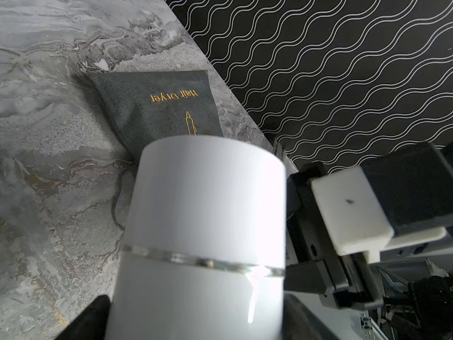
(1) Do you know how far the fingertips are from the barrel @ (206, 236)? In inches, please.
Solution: I'd put it at 1.8 inches.
